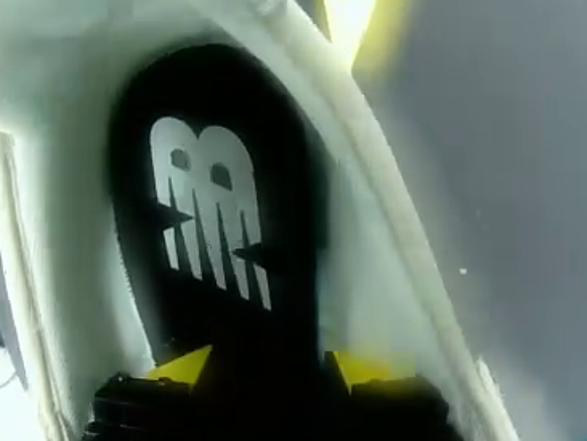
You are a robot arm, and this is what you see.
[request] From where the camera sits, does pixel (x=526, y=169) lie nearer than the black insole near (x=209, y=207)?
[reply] no
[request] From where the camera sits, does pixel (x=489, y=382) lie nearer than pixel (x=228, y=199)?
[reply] no
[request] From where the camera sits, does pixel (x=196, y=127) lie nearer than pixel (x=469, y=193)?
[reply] yes
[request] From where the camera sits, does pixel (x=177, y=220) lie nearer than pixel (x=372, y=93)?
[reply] yes
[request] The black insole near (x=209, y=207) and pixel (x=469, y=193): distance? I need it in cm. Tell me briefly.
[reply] approx 10.3 centimeters
